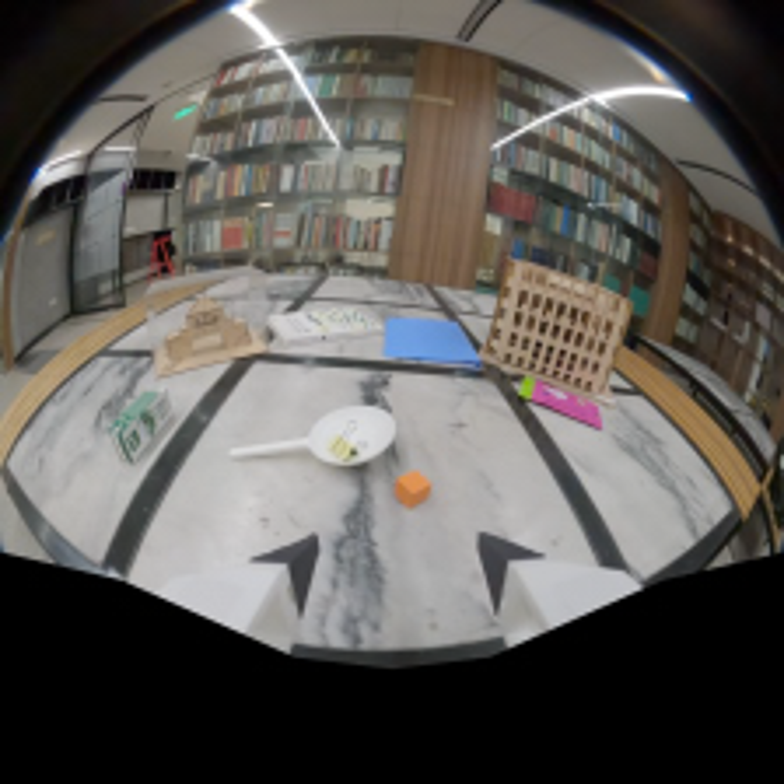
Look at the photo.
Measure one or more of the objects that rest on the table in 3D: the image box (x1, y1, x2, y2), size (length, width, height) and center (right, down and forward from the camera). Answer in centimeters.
- orange cube: [396, 472, 430, 508]; [3.2, 3.0, 2.8]; [2.3, 11.5, 33.8] cm

